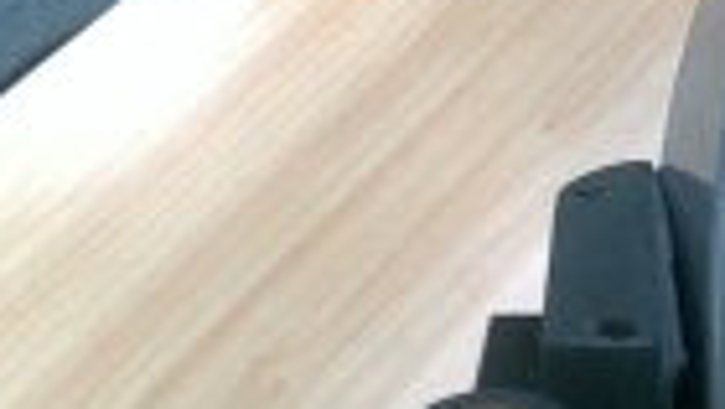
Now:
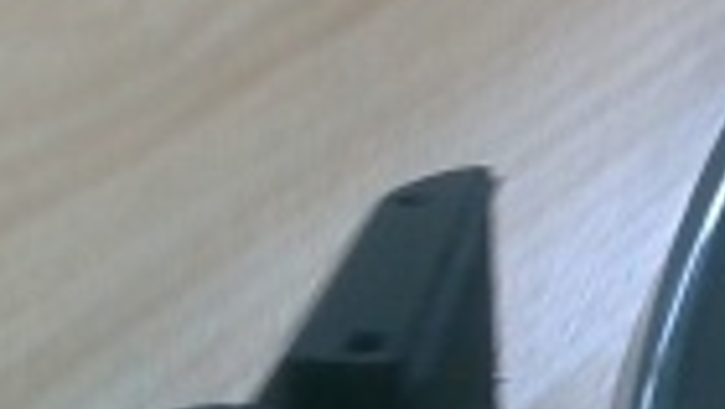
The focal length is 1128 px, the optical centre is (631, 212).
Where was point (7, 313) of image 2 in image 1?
out of view
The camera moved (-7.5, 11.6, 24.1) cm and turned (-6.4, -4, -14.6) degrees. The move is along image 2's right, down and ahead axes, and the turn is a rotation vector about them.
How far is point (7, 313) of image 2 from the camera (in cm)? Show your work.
Match in image 1: out of view, so can't triangulate
Estimated depth ≈ 14.2 cm
